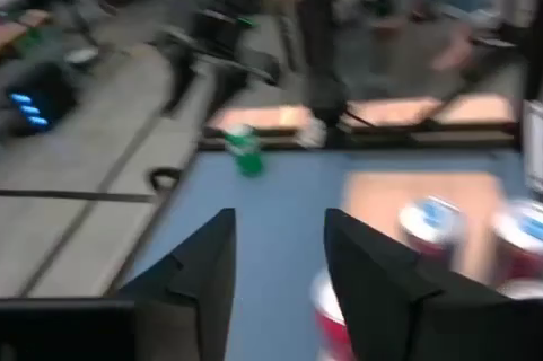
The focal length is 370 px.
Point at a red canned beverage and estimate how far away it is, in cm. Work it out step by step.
Position in the image: (534, 230)
Endpoints: (532, 278), (535, 202)
Size in pixels = √((535 − 532)² + (278 − 202)²) = 76 px
Real size ≈ 6.3 cm
Distance from the camera = focal length × real size ÷ size in pixels = 370 × 6.3 ÷ 76 = 30.7 cm
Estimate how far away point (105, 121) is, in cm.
268.2
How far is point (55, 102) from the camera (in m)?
2.922
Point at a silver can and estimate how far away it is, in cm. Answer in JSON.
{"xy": [522, 289], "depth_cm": 28.3}
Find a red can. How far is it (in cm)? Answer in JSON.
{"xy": [329, 316], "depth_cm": 29.7}
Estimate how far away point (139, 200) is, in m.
1.995
